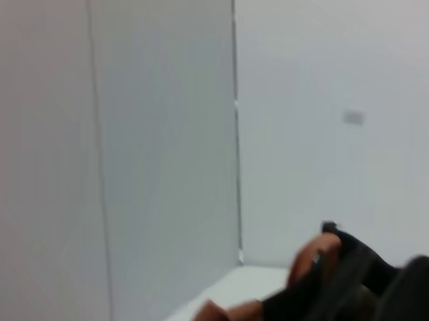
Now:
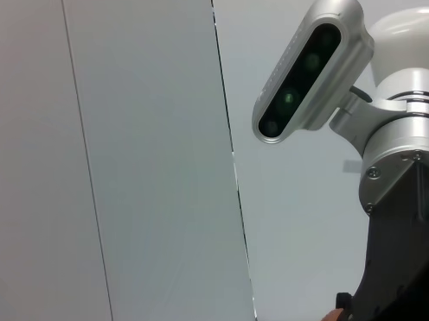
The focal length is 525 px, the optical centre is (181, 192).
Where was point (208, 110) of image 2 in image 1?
[213, 48]
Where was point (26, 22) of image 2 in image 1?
out of view
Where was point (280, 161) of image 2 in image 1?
[280, 107]
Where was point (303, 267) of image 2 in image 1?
[290, 213]
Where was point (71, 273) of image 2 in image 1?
[68, 192]
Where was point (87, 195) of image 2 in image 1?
[89, 118]
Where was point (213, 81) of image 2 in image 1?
[221, 18]
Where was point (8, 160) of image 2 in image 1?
[13, 74]
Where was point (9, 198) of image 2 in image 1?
[13, 112]
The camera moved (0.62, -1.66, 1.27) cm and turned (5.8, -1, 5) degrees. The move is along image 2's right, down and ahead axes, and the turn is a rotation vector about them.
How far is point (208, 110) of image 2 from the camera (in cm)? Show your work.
In image 1: (213, 48)
Lens distortion: small
Corrected for the turn = (213, 48) rotated by (-5.8, 1, -5) degrees = (211, 101)
Shift in y = 101 − 110 = -9 px, too small to triangulate
Depth ≈ 83.6 cm
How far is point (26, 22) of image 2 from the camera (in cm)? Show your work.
In image 1: out of view, so can't triangulate
Depth ≈ 51.3 cm
